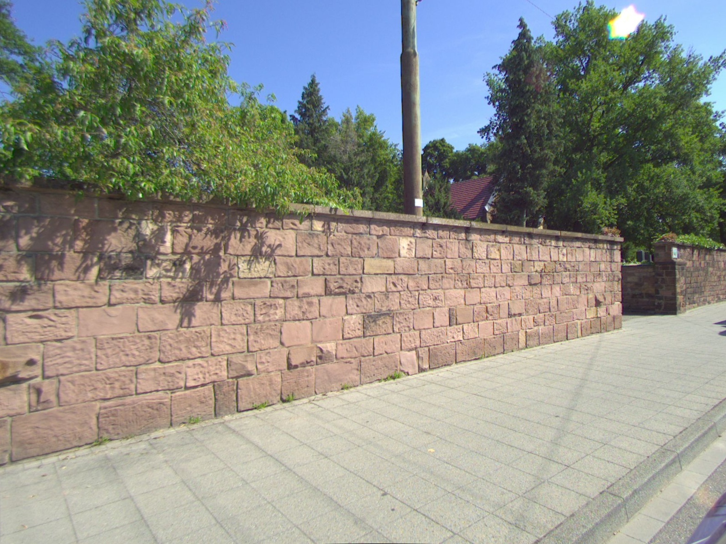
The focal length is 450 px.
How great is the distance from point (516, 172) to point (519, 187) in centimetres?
66

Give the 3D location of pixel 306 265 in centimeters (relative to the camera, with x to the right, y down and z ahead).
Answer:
(-59, -6, 472)

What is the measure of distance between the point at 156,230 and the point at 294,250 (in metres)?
1.31

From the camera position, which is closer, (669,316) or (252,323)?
(252,323)

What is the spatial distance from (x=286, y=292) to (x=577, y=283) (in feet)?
20.3

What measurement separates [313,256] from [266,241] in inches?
22.5

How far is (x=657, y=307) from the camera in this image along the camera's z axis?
514 inches

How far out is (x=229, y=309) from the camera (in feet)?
13.8

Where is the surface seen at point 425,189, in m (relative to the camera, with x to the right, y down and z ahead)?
(4.32, -5.43, 30.68)

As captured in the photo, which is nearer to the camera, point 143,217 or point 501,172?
point 143,217

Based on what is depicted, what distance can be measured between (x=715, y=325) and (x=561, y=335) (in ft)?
16.6

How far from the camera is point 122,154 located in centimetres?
342

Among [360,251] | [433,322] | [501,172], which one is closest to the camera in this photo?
[360,251]

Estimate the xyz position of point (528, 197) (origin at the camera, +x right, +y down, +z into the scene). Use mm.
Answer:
(6507, -2808, 17401)

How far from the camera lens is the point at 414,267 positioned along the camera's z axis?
18.7 ft

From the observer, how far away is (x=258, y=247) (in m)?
4.37

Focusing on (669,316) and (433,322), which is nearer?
(433,322)

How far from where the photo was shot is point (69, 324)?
11.3 feet

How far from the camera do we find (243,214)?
432 centimetres

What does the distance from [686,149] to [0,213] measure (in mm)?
35560

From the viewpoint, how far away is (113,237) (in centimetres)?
364

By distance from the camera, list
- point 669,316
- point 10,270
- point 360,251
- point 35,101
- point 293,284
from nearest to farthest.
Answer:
point 35,101 < point 10,270 < point 293,284 < point 360,251 < point 669,316

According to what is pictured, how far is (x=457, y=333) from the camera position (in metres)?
6.20
